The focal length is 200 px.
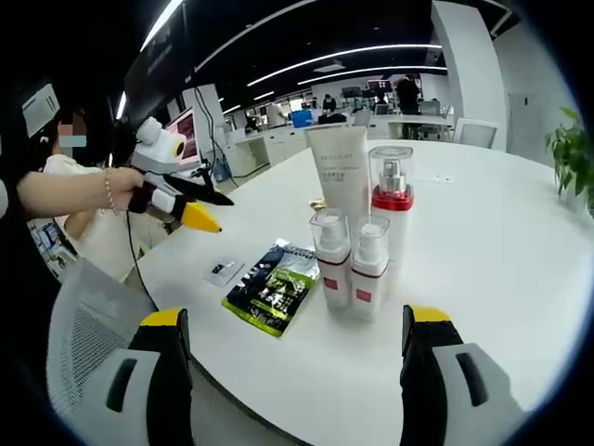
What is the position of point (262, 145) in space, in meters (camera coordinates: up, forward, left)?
(1.560, 3.671, 0.649)

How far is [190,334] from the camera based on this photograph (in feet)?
0.718

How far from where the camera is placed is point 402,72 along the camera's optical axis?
135.06 inches

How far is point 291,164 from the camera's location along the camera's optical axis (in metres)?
0.850

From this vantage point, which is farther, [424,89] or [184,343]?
[424,89]

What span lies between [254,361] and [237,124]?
5.737 meters

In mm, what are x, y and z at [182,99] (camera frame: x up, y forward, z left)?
(550, 639, 500)

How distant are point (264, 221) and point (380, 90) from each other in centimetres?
511.6

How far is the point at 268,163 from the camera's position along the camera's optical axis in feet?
12.888

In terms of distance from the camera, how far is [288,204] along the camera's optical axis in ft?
1.635

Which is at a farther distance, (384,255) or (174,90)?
(174,90)

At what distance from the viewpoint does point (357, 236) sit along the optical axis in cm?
14.5

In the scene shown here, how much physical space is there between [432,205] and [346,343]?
328 millimetres

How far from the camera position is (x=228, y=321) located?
0.761 feet

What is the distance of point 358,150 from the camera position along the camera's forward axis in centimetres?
16.2

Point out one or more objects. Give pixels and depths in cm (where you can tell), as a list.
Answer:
- white round table (483,241)
- tall white tube (339,177): 18.5 cm
- red collar (392,199): 15.2 cm
- mesh chair (89,317)

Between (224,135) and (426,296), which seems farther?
(224,135)

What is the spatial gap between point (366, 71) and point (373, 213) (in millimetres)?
5742
